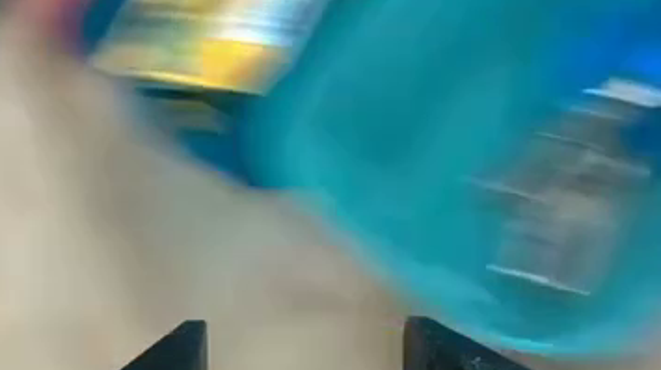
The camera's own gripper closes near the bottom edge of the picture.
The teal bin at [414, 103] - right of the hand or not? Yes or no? yes
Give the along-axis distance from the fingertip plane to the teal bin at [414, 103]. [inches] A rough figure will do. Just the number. 7
